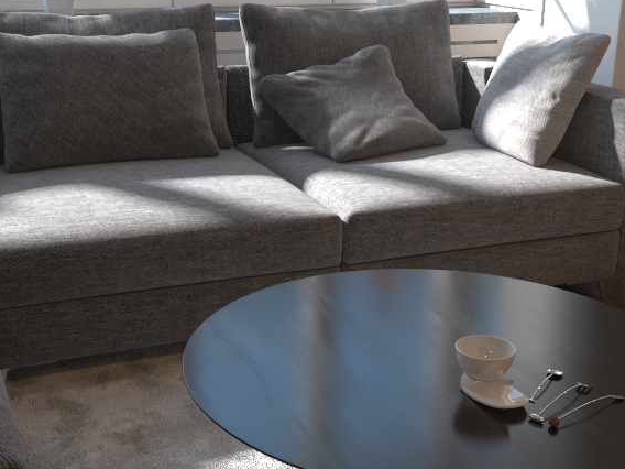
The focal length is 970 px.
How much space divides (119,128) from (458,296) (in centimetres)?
146

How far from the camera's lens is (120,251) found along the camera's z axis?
2.40 meters

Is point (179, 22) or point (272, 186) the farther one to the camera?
point (179, 22)

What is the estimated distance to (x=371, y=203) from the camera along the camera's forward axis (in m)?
2.71

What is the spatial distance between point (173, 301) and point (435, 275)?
801 mm

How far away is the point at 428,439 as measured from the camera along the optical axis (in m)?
1.35

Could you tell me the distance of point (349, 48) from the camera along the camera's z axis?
341cm

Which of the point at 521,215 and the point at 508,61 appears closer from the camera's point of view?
the point at 521,215

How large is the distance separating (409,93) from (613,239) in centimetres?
90

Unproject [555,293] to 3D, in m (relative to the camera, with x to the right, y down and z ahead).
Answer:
(0.47, 0.11, 1.89)

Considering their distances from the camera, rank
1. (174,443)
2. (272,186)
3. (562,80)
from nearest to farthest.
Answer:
(174,443), (272,186), (562,80)

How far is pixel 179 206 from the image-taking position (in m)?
2.58

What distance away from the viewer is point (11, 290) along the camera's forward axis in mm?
2315

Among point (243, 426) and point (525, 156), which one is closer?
point (243, 426)

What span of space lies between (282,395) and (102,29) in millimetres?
2013

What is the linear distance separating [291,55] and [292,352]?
1.91 m

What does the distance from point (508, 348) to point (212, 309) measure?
119cm

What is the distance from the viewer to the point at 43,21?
122 inches

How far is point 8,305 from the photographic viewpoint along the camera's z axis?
91.7 inches

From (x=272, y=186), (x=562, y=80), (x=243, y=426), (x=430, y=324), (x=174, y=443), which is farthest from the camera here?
(x=562, y=80)

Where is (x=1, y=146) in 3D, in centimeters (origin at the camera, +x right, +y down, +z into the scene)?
(-95, -27, 298)

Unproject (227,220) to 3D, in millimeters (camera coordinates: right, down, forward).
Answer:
(-222, -36, 2535)

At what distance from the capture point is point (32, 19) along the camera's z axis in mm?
3078
